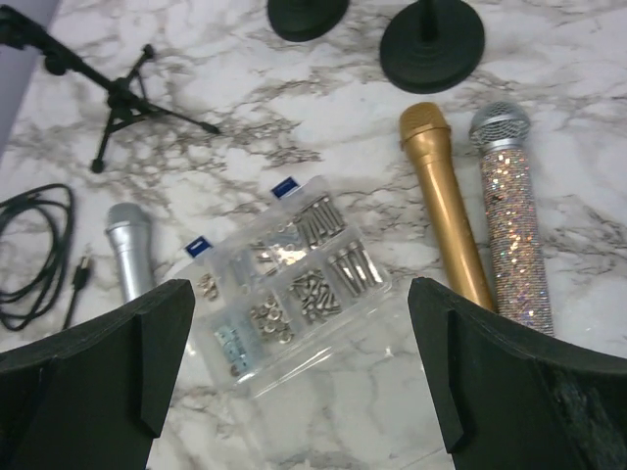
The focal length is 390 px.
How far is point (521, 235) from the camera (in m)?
0.31
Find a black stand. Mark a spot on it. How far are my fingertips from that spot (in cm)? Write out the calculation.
Where the fingertips would meet: pixel (300, 288), depth ≈ 14.9 cm
Black stand: pixel (434, 41), depth ≈ 39.7 cm
Ahead = object depth - fingertip depth = 39.7 - 14.9 = 24.8 cm
Right of the fingertips ≈ 12.9 cm
Down from the fingertips ≈ -22.3 cm
Straight-line distance = sqrt(ahead^2 + right^2 + down^2) = sqrt(24.8^2 + 12.9^2 + (-22.3)^2) = 35.8 cm
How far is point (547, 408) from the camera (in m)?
0.06
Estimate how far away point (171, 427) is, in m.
0.42
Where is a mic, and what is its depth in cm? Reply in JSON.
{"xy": [500, 127], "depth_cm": 32.9}
